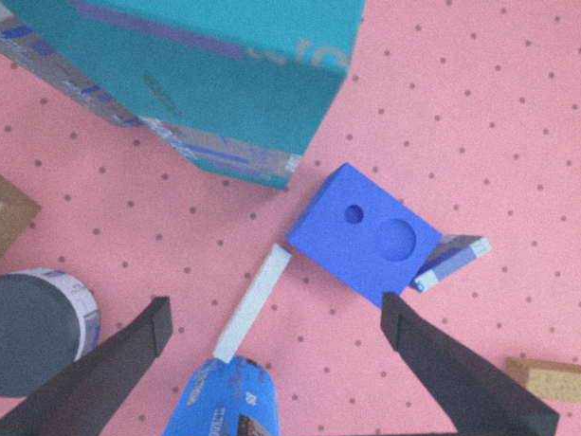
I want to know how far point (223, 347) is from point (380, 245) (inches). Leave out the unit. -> 5
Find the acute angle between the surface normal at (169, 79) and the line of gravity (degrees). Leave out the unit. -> 90
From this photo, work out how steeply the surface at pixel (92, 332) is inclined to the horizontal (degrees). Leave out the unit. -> 90
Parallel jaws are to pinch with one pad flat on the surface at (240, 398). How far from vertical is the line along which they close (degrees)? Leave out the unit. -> 90
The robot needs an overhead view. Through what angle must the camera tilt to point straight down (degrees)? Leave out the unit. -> 5
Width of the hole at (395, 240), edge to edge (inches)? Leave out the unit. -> 1
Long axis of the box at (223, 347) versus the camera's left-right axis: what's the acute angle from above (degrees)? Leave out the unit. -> 59
